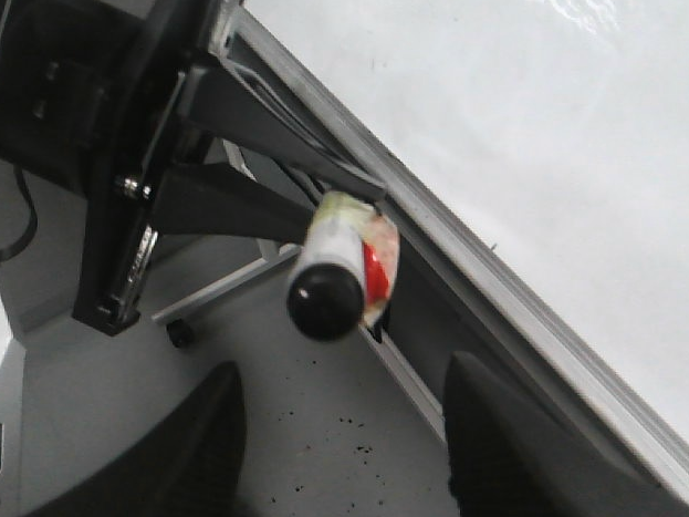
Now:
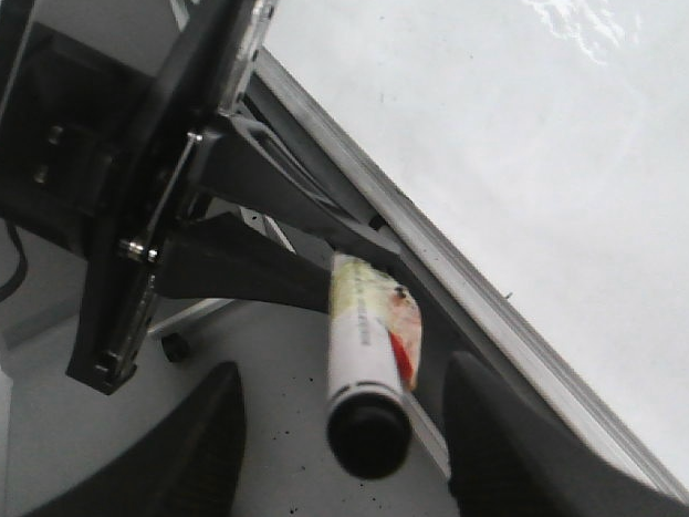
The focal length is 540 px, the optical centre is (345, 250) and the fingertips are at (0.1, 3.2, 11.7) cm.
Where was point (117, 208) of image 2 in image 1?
[113, 144]
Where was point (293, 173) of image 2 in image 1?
[283, 116]
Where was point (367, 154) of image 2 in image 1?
[360, 120]
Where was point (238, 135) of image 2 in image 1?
[225, 71]
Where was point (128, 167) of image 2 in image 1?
[121, 102]
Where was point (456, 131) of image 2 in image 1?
[443, 91]
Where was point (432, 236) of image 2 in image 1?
[423, 195]
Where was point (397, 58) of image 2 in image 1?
[387, 25]
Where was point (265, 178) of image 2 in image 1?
[255, 116]
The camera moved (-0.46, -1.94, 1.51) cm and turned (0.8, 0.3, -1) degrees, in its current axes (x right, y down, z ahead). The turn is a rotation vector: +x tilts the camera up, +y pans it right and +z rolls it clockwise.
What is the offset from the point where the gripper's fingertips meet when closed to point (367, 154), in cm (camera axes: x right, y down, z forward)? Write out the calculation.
Same point in image 1: (360, 120)
Lens distortion: small
Corrected for the turn = (360, 120) rotated by (-0.8, -0.3, 1) degrees = (359, 128)
Shift in y = 128 - 154 = -26 px
Pixels from centre = 128 - 250 = -122 px
Depth = (focal length * move down - pixels from centre * move ahead) / shift = (540 * (-1.94) - (-122) * 1.51) / (-26) = (-1047.6 - (-184.22)) / (-26) = -863.38 / (-26) = 33.2 cm
Right of the camera = (x - centre x) * depth / focal length = (367 - 345) * 33.2 / 540 = 1.4 cm
Down from the camera = (y - centre y) * depth / focal length = (154 - 250) * 33.2 / 540 = -5.9 cm
Offset = (right, down, depth) - fingertips = (1.4, -5.9, 33.2) - (0.1, 3.2, 11.7) = (1.3, -9.1, 21.5) cm
Would closing now pinch that exact spot? no
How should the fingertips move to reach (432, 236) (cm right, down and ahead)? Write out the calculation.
Same point in image 1: (423, 195)
Lens distortion: small
Corrected for the turn = (423, 195) rotated by (-0.8, -0.3, 1) degrees = (421, 204)
Shift in y = 204 - 236 = -32 px
Pixels from centre = 204 - 250 = -46 px
Depth = (focal length * move down - pixels from centre * move ahead) / shift = (540 * (-1.94) - (-46) * 1.51) / (-32) = (-1047.6 - (-69.46)) / (-32) = -978.14 / (-32) = 30.6 cm
Right of the camera = (x - centre x) * depth / focal length = (432 - 345) * 30.6 / 540 = 4.9 cm
Down from the camera = (y - centre y) * depth / focal length = (236 - 250) * 30.6 / 540 = -0.8 cm
Offset = (right, down, depth) - fingertips = (4.9, -0.8, 30.6) - (0.1, 3.2, 11.7) = (4.8, -4.0, 18.9) cm
Would closing now pinch that exact spot? no
